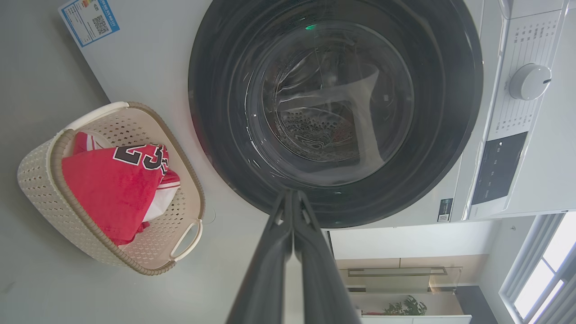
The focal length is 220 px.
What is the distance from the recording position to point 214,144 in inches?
15.92

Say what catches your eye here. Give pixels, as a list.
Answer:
- dark display panel [499,167]
- steel drum [315,131]
- white knob [530,81]
